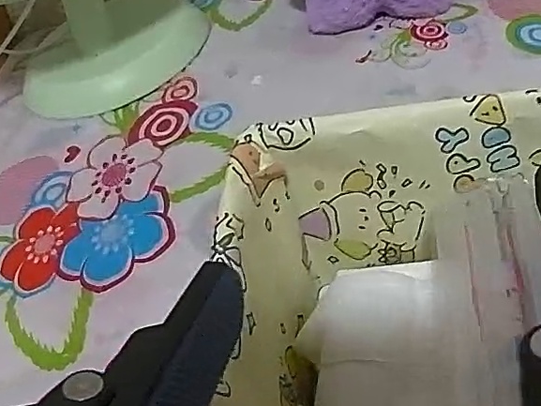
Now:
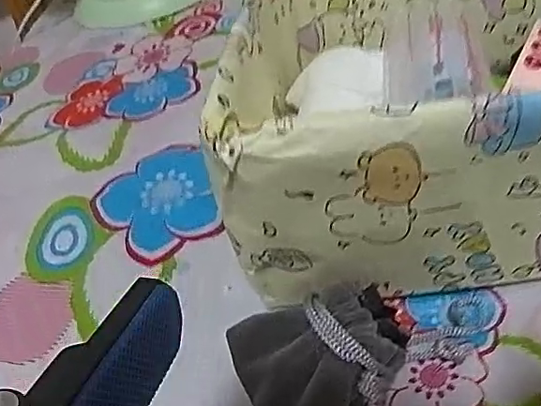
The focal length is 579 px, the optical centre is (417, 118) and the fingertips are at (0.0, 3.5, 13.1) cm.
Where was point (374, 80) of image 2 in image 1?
[423, 320]
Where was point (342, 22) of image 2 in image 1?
[363, 206]
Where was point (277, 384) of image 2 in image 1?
out of view
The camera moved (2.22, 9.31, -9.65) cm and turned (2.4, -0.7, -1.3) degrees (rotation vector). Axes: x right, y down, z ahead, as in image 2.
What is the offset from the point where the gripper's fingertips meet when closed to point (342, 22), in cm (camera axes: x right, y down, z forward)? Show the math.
In image 1: (363, 206)
Lens distortion: small
Without the rotation = (363, 206) rotated by (-2.4, 0.7, 1.3) degrees = (367, 230)
Disparity in y = 230 - 22 = 208 px
Pixels from centre = 230 - 118 = 112 px
Depth = (focal length · move down - pixels from centre · move ahead) / disparity = (579 · 9.31 - 112 · (-9.65)) / 208 = (5390.49 - (-1080.8)) / 208 = 6471.29 / 208 = 31.1 cm
Right of the camera = (x - centre x) · depth / focal length = (342 - 417) · 31.1 / 579 = -4.0 cm
Down from the camera = (y - centre y) · depth / focal length = (22 - 118) · 31.1 / 579 = -5.2 cm
Offset = (right, down, depth) - fingertips = (-4.0, -5.2, 31.1) - (0.0, 3.5, 13.1) = (-4.0, -8.7, 18.0) cm
Would the fingertips close on that exact spot? no
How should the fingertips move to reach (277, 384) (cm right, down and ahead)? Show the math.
In image 1: out of view, so can't triangulate
Depth ≈ 17.2 cm
Right of the camera ≈ -4.6 cm
Down from the camera ≈ 8.8 cm
Offset = (right, down, depth) - fingertips = (-4.6, 8.8, 17.2) - (0.0, 3.5, 13.1) = (-4.6, 5.3, 4.1) cm
Would the fingertips close on that exact spot? no
